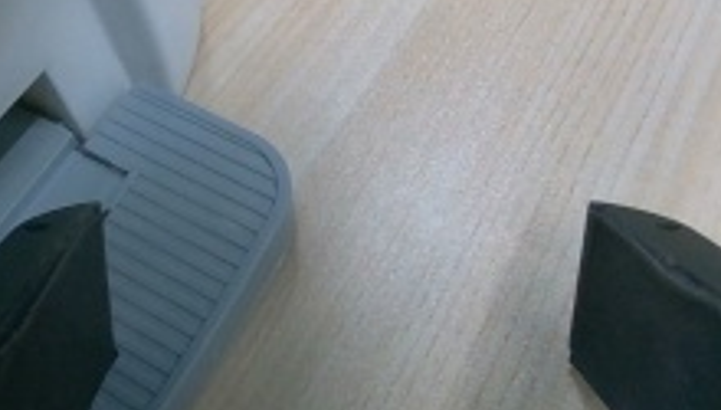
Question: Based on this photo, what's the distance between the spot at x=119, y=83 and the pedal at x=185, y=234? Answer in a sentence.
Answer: The pedal at x=185, y=234 lies at a distance from the spot at x=119, y=83 of about 33 millimetres.

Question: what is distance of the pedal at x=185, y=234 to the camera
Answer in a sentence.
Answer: The estimated depth of the pedal at x=185, y=234 from the camera is 114 millimetres.

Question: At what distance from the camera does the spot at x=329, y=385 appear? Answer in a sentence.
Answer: Along the camera's viewing axis, the spot at x=329, y=385 is 113 millimetres out.

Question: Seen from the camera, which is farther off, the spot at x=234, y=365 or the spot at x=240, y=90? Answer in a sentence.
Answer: Between the spot at x=234, y=365 and the spot at x=240, y=90, the object deeper in the scene is the spot at x=240, y=90.

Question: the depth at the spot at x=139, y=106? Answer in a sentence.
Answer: The z-distance from the camera to the spot at x=139, y=106 is 124 millimetres.

